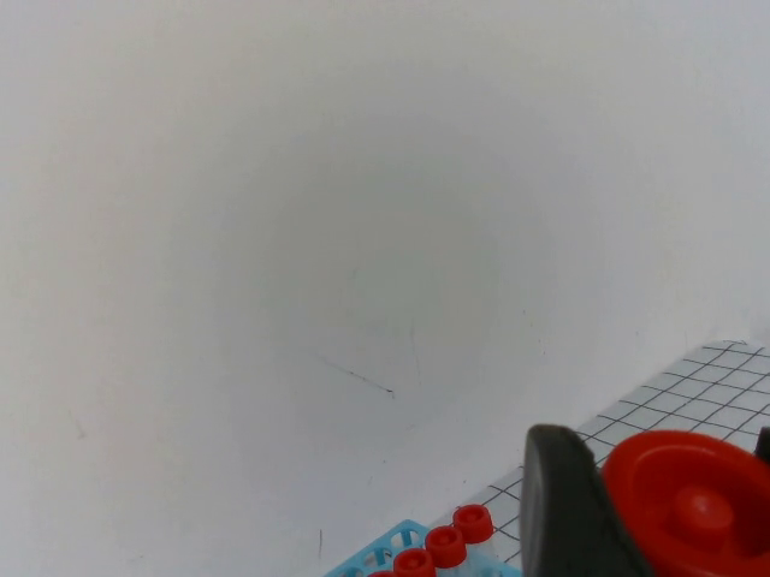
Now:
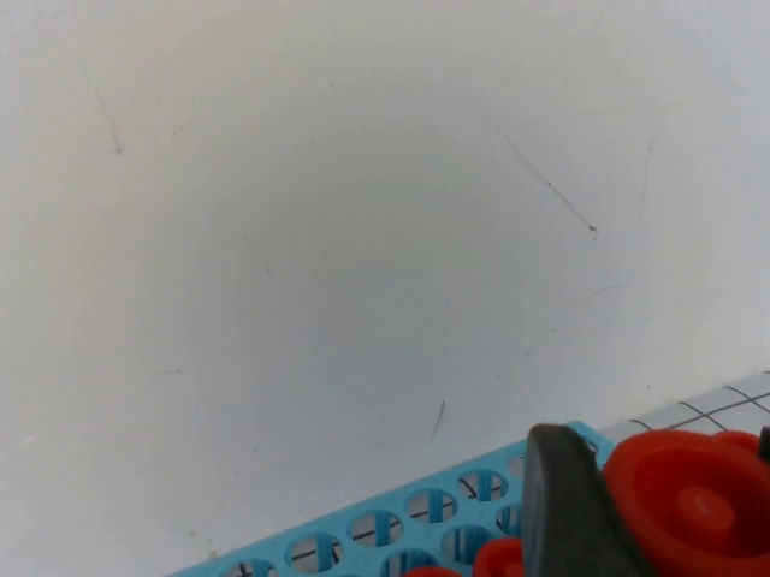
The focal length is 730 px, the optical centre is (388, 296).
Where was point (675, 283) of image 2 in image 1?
[458, 408]
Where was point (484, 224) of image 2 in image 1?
[316, 409]
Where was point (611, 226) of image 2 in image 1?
[402, 386]
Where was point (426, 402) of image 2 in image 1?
[307, 532]
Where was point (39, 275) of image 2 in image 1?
[44, 520]
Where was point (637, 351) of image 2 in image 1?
[446, 459]
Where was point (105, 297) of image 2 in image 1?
[85, 522]
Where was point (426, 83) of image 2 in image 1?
[257, 342]
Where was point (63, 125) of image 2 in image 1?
[47, 431]
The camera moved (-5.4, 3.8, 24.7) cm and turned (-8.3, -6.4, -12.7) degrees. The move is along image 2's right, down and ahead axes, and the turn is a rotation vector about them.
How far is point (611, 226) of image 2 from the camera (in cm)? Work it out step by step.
Match in image 1: (402, 386)
Lens distortion: small
Without the rotation = (402, 386) rotated by (8.3, 6.4, 12.7) degrees = (475, 291)
Parallax in x = 475 − 611 = -136 px
Pixels from centre = 475 − 388 = 87 px
Depth = (focal length × move right − pixels from centre × move ahead) ÷ parallax = (730 × (-5.4) − 87 × 24.7) ÷ (-136) = (-3942 − 2148.9) ÷ (-136) = -6090.9 ÷ (-136) = 44.8 cm
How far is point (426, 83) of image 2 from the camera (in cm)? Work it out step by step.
Match in image 1: (257, 342)
Lens distortion: small
Without the rotation = (257, 342) rotated by (8.3, 6.4, 12.7) degrees = (344, 216)
Parallax in y = 216 − 83 = 133 px
Pixels from centre = 216 − 296 = -80 px
Depth = (focal length × move down − pixels from centre × move ahead) ÷ parallax = (730 × 3.8 − (-80) × 24.7) ÷ 133 = (2774 − (-1976)) ÷ 133 = 4750 ÷ 133 = 35.7 cm
